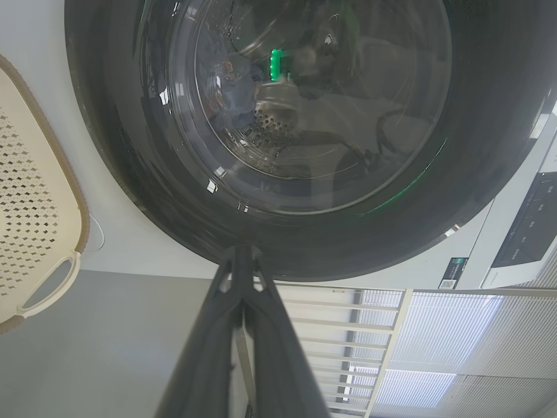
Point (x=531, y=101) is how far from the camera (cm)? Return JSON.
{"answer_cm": 25.4}
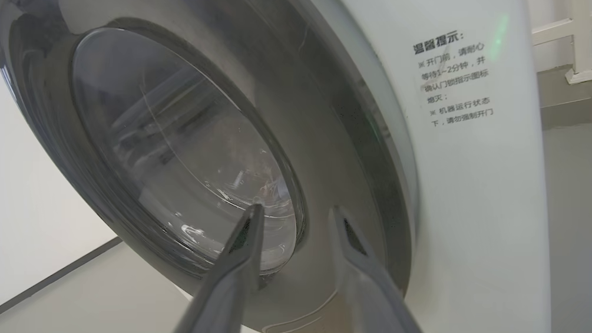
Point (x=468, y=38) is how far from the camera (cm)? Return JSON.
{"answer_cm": 12.4}
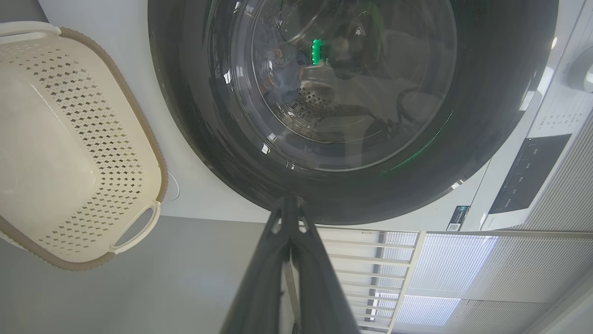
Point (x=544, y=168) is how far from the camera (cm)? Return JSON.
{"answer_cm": 31.2}
